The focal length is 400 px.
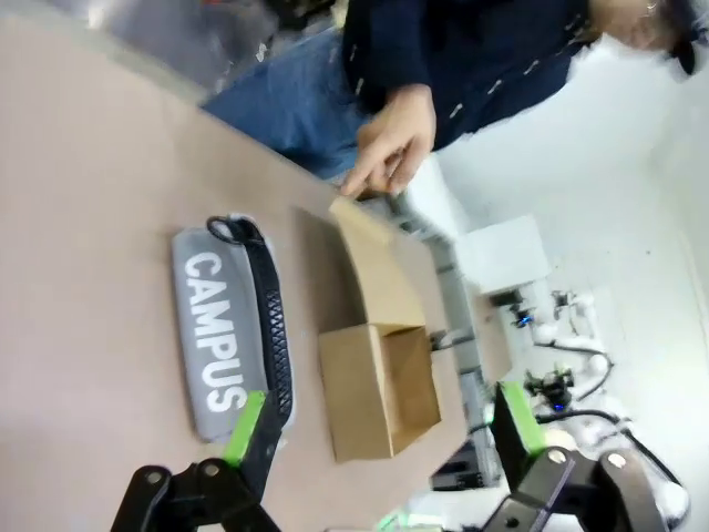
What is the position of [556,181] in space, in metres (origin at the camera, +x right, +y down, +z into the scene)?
(1.755, -0.789, 3.140)

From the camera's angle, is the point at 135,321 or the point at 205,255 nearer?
the point at 135,321

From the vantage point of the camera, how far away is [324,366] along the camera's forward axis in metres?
0.563

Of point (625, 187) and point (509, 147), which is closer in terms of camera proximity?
point (509, 147)

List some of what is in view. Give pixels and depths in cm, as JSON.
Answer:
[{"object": "box", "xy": [379, 386], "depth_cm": 51.6}, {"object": "pouch", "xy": [219, 330], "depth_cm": 36.0}]

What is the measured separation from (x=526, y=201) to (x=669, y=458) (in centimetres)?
268.4

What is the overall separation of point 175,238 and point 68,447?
22.7 cm

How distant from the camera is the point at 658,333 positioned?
265.9cm

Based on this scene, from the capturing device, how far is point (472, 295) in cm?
207.8

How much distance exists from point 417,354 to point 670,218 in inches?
131.85

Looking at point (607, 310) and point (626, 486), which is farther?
point (607, 310)

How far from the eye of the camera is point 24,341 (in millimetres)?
223

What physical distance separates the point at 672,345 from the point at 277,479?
3.519 metres

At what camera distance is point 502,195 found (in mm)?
3273

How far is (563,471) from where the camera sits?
3.12 inches

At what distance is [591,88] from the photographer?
2039mm

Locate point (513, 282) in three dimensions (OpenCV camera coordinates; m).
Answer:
(0.943, 0.059, 2.267)

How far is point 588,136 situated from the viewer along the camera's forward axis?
2.562 metres
